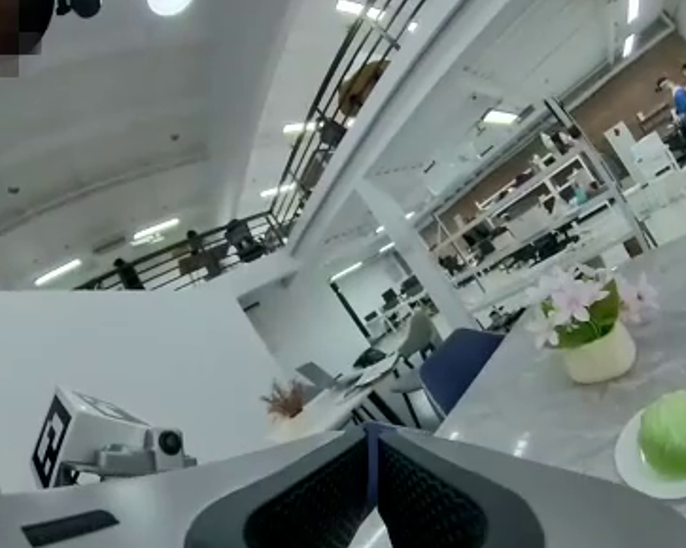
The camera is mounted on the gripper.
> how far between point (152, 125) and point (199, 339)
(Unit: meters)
~4.43 meters.
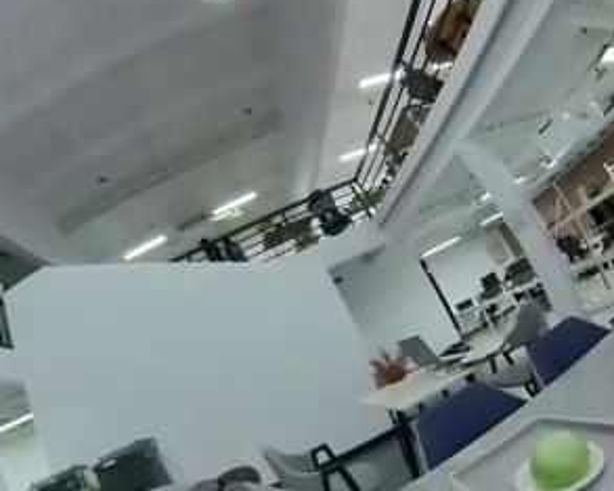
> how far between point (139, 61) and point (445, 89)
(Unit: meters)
~4.13 meters.
